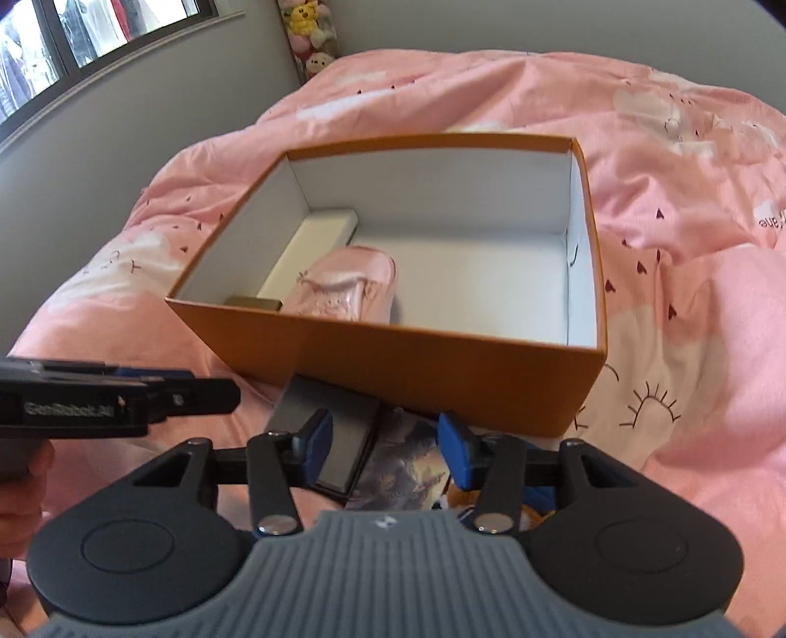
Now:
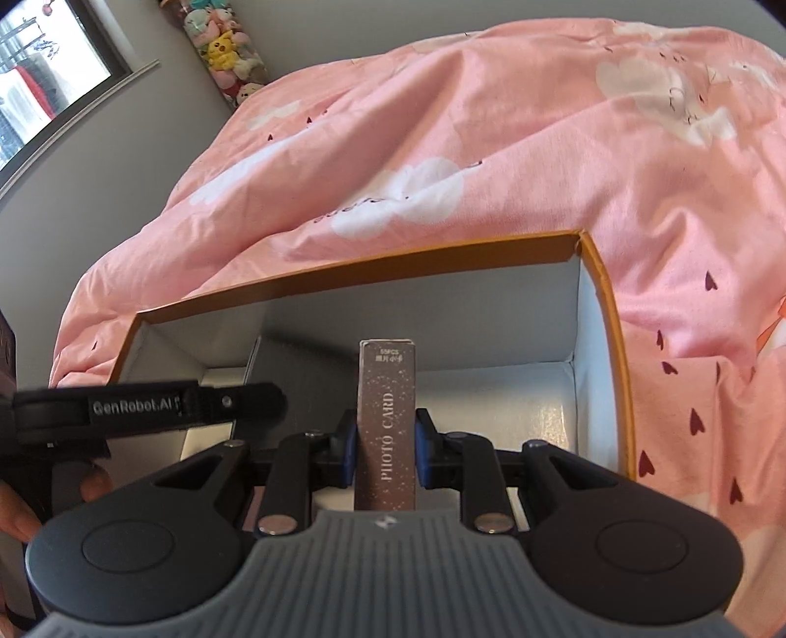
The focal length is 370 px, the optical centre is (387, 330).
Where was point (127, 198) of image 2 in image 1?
[190, 125]
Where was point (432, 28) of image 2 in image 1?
[496, 42]
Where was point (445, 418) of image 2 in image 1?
[484, 252]
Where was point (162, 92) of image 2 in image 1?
[242, 40]
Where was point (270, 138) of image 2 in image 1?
[360, 92]
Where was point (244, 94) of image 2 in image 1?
[314, 61]
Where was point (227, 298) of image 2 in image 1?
[372, 144]
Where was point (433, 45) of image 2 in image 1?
[499, 55]
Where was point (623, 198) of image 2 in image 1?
[609, 159]
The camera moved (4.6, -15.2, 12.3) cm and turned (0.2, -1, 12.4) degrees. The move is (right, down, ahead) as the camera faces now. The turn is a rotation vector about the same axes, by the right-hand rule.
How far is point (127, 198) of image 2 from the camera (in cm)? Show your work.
Match in image 1: (190, 125)
Lens distortion: too large to triangulate
Depth ≈ 115.4 cm
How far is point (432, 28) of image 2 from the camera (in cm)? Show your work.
Match in image 1: (496, 42)
Lens distortion: too large to triangulate
Depth ≈ 127.1 cm
